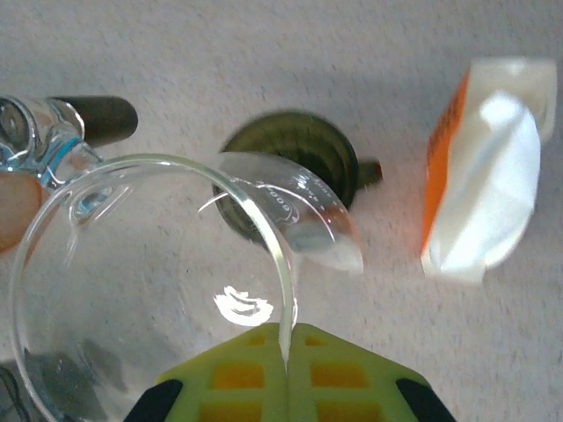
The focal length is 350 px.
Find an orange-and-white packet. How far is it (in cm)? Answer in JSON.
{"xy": [497, 122], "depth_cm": 20.6}
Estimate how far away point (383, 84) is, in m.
0.35
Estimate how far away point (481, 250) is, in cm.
24.9
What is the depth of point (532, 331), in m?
0.27
